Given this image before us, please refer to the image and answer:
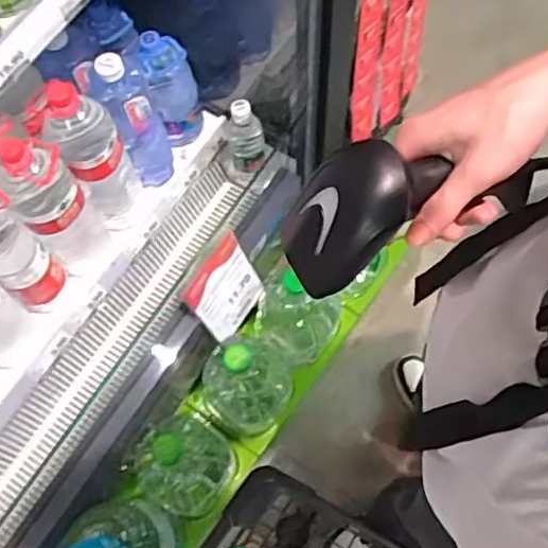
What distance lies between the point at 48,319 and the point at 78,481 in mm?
300

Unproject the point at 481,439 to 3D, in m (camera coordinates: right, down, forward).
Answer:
(0.149, 0.119, 0.459)

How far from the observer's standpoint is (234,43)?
1197mm

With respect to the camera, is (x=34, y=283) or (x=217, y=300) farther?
(x=217, y=300)

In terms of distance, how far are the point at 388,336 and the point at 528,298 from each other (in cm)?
93.5

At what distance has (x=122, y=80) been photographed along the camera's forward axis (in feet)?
3.11

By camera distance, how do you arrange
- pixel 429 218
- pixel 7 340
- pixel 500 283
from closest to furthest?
pixel 429 218 < pixel 500 283 < pixel 7 340

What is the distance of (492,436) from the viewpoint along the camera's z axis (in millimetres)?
448

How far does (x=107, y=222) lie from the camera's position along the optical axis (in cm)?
111.6

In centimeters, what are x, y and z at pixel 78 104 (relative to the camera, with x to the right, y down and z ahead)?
(-26.8, -23.3, 88.5)

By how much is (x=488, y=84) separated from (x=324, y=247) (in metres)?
0.14

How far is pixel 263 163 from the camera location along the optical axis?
116.0 cm

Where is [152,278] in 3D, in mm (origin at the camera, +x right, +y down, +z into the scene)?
(-223, 8, 1176)

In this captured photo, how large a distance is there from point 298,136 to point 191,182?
216mm

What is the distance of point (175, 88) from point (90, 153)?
17.9 centimetres

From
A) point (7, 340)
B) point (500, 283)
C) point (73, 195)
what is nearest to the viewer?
point (500, 283)

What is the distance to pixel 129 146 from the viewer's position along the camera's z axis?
1.05 m

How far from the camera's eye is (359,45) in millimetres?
1118

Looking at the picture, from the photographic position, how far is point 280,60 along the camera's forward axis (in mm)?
1250

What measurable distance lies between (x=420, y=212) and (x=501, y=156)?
57mm

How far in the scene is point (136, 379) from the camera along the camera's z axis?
3.723 feet

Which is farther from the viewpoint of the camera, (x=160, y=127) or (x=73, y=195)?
(x=160, y=127)

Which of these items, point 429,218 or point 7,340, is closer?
point 429,218
